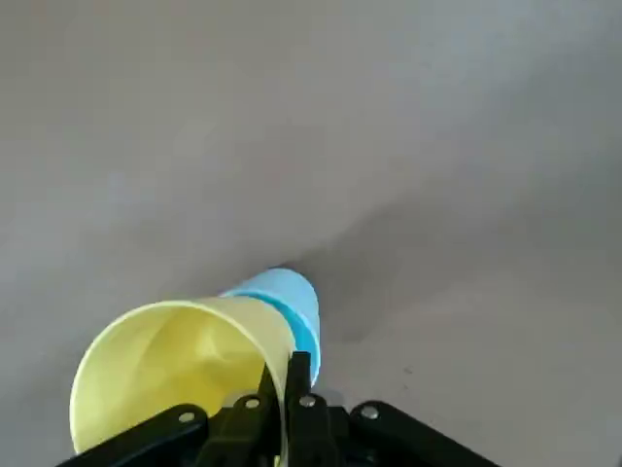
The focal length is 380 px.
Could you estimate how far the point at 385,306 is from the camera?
28.7 cm

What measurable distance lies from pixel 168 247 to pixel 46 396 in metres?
0.20

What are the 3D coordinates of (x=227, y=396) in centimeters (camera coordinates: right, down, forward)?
(-4.3, 8.2, 19.0)

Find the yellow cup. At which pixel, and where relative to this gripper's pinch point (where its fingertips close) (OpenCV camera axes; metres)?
(159, 375), offset (-0.062, 0.010, 0.018)

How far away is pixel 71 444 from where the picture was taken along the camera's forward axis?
0.35m

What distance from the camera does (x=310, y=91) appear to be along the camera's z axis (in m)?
0.27

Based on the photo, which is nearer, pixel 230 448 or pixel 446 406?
pixel 230 448

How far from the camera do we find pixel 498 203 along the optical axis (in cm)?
26.2

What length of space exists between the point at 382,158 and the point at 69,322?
30.0cm

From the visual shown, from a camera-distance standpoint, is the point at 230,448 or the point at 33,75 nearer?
the point at 230,448

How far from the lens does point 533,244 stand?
0.26m

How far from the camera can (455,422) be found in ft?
0.97

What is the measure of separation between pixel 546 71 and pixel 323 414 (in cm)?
25.8

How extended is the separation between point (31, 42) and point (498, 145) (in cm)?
35.3

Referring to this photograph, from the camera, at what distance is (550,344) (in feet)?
0.90

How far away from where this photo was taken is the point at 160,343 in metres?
0.18

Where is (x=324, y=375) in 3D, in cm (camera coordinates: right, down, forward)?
(1.0, 11.3, 30.4)

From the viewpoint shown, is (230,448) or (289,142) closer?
(230,448)
